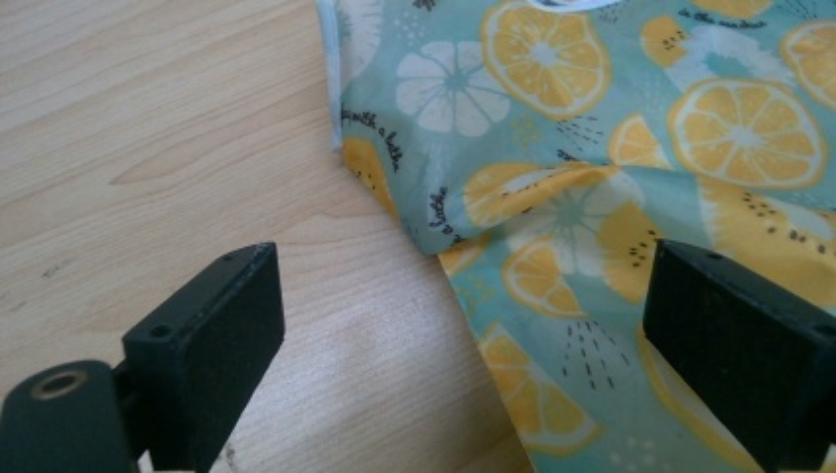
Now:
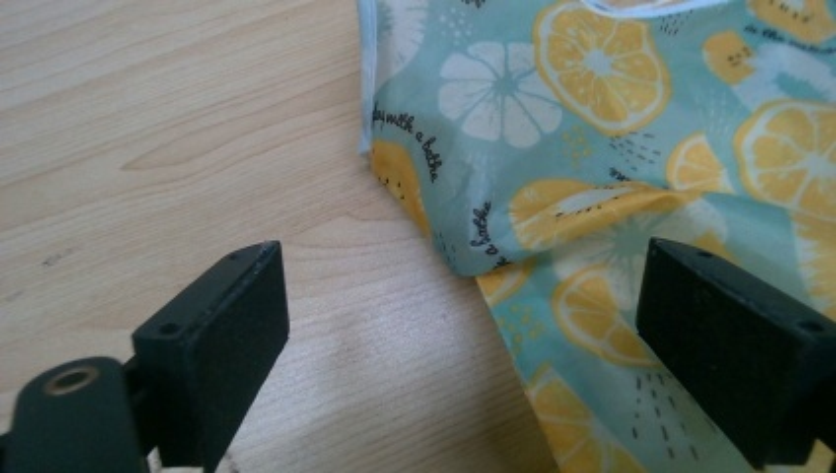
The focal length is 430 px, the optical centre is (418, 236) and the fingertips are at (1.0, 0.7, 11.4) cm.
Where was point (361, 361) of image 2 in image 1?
[346, 351]
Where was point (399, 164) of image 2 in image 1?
[367, 157]
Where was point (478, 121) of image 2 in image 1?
[432, 115]
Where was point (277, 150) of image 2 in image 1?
[253, 158]
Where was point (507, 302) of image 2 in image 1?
[464, 273]
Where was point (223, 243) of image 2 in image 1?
[208, 246]
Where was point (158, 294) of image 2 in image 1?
[152, 297]
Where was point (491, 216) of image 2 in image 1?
[447, 199]
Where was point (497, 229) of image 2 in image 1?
[452, 211]
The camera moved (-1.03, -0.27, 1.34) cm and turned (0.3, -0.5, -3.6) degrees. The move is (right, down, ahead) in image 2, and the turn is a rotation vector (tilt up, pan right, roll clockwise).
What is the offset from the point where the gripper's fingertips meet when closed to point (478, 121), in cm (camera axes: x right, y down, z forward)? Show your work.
In image 1: (432, 115)
Lens distortion: small
Corrected for the turn = (432, 115) rotated by (-0.3, 0.5, 3.6) degrees = (443, 119)
Parallax in x = 443 − 478 = -35 px
Pixels from centre = 443 − 418 = 25 px
Depth = (focal length × move right − pixels from centre × move ahead) / parallax = (430 × (-1.03) − 25 × 1.34) / (-35) = (-442.9 − 33.5) / (-35) = -476.4 / (-35) = 13.6 cm
Right of the camera = (x − centre x) × depth / focal length = (478 − 418) × 13.6 / 430 = 1.9 cm
Down from the camera = (y − centre y) × depth / focal length = (121 − 236) × 13.6 / 430 = -3.6 cm
From the fingertips = (right, down, depth) − fingertips = (1.9, -3.6, 13.6) − (1.0, 0.7, 11.4) = (0.9, -4.3, 2.2) cm
Between the fingers? no
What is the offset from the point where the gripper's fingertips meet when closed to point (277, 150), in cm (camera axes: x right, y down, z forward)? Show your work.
In image 1: (253, 158)
Lens distortion: small
Corrected for the turn = (253, 158) rotated by (-0.3, 0.5, 3.6) degrees = (263, 151)
Parallax in x = 263 − 277 = -14 px
Pixels from centre = 263 − 418 = -155 px
Depth = (focal length × move right − pixels from centre × move ahead) / parallax = (430 × (-1.03) − (-155) × 1.34) / (-14) = (-442.9 − (-207.7)) / (-14) = -235.2 / (-14) = 16.8 cm
Right of the camera = (x − centre x) × depth / focal length = (277 − 418) × 16.8 / 430 = -5.5 cm
Down from the camera = (y − centre y) × depth / focal length = (150 − 236) × 16.8 / 430 = -3.4 cm
From the fingertips = (right, down, depth) − fingertips = (-5.5, -3.4, 16.8) − (1.0, 0.7, 11.4) = (-6.5, -4.1, 5.4) cm
Between the fingers? no
